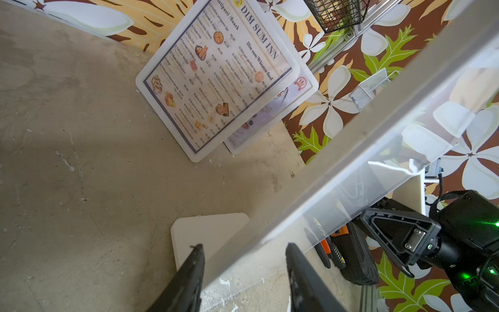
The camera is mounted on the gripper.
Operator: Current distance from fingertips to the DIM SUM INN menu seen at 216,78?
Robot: That's about 23.7 centimeters.
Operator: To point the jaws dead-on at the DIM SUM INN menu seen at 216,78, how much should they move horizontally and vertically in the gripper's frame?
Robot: Go 4.9 centimeters left and 6.4 centimeters up.
